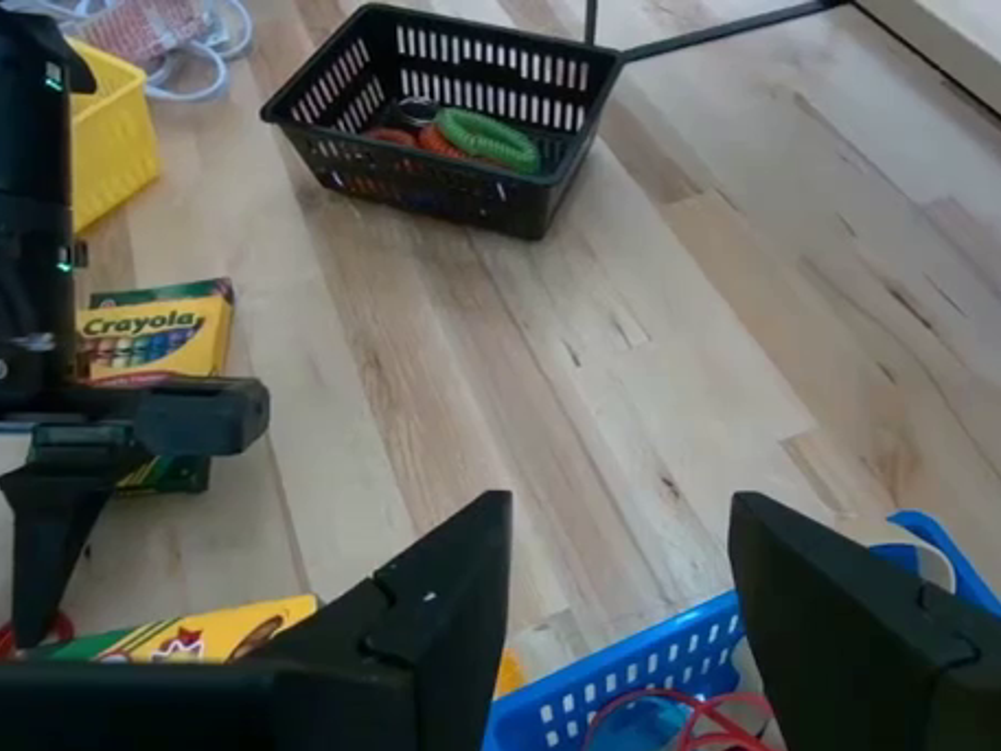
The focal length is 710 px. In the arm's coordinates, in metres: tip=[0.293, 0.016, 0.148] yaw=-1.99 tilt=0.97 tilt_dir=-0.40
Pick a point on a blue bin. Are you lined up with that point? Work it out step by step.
Blue bin: at (675, 679)
Spot straight below the gripper: (598, 689)
Gap right in the image ≈ 0.026 m
Gap up in the image ≈ 0.008 m
Image right, in the arm's axes = (cos(yaw), sin(yaw)) = (cos(-1.99), sin(-1.99)) = (-0.407, -0.913)
Image up, in the arm's axes = (-sin(yaw), cos(yaw)) = (0.913, -0.407)
Move = gap right · image right + gap up · image up = 0.026 · (-0.407, -0.913) + 0.008 · (0.913, -0.407) = (-0.003, -0.027) m
Goal = tip + move = (0.293, 0.016) + (-0.003, -0.027) = (0.290, -0.011) m
Length of the move = √((-0.003)² + (-0.027)²) = 0.027 m
Lined up (within 0.02 m)? 0.027 ≥ 0.02, so no
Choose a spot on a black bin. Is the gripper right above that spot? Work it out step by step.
Black bin: at (456, 110)
Spot straight below the gripper: (598, 689)
Gap right in the image ≈ -0.067 m
Gap up in the image ≈ 0.298 m
Image right, in the arm's axes = (cos(yaw), sin(yaw)) = (cos(-1.99), sin(-1.99)) = (-0.407, -0.913)
Image up, in the arm's axes = (-sin(yaw), cos(yaw)) = (0.913, -0.407)
Move = gap right · image right + gap up · image up = -0.067 · (-0.407, -0.913) + 0.298 · (0.913, -0.407) = (0.299, -0.060) m
Goal = tip + move = (0.293, 0.016) + (0.299, -0.060) = (0.592, -0.044) m
Length of the move = √(0.299² + (-0.060)²) = 0.305 m
Lined up (within 0.02 m)? 0.305 ≥ 0.02, so no
